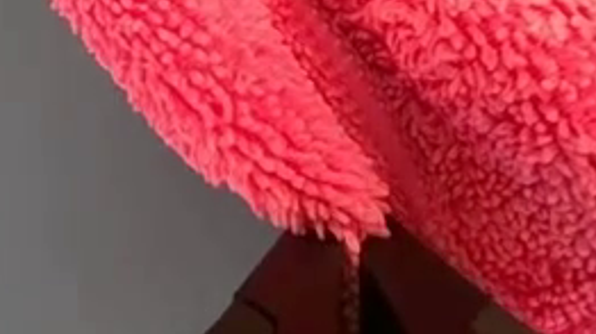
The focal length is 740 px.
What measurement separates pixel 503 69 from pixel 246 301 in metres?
0.04

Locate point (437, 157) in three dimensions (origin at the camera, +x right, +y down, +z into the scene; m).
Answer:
(0.019, -0.001, 0.101)

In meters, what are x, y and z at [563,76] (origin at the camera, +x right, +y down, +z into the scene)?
(0.033, -0.011, 0.093)

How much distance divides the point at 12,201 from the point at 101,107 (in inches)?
0.83

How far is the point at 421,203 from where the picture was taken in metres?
0.10

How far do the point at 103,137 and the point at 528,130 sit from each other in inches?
2.41

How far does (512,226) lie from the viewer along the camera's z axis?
10.1 cm

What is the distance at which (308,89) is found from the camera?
97 mm

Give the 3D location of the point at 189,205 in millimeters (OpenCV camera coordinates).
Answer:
(-16, 6, 109)

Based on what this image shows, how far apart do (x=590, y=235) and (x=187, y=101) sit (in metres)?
0.05

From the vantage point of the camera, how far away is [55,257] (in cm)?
11.3

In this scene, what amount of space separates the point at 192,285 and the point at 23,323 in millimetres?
29

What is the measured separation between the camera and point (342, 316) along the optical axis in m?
0.08

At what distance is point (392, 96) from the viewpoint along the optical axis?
0.10 meters

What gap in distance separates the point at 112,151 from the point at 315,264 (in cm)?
4.3

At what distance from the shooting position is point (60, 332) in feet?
0.37

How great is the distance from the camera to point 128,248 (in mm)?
111

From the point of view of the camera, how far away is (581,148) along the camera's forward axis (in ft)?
0.31
